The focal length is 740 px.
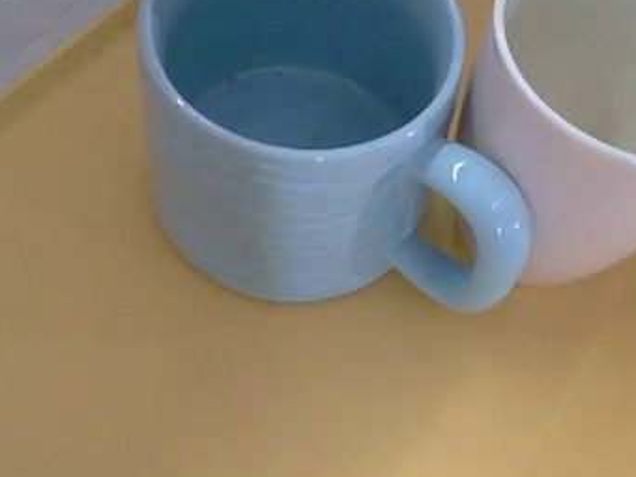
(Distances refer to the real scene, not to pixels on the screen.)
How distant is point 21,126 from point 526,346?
201 mm

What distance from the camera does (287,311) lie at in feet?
0.838

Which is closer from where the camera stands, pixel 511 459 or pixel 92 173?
pixel 511 459

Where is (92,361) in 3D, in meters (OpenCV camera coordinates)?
(-0.073, 0.040, 0.244)

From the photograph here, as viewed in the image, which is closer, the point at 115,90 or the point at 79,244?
the point at 79,244

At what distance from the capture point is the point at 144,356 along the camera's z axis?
0.246m

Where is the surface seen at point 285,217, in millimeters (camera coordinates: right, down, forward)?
(-9, -6, 208)

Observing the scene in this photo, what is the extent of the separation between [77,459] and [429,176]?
13.8 centimetres

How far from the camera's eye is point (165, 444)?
233mm

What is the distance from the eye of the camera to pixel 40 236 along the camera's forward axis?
0.860ft

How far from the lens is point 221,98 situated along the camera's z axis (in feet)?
0.933

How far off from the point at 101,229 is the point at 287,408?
0.092 m

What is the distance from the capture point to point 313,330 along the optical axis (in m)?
0.253

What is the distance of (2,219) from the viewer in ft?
0.866

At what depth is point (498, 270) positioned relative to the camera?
0.683ft

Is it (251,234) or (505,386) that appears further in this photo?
(505,386)

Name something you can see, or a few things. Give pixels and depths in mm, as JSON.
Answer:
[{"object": "blue cup", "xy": [298, 109], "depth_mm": 286}]

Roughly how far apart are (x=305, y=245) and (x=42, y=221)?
0.103 metres
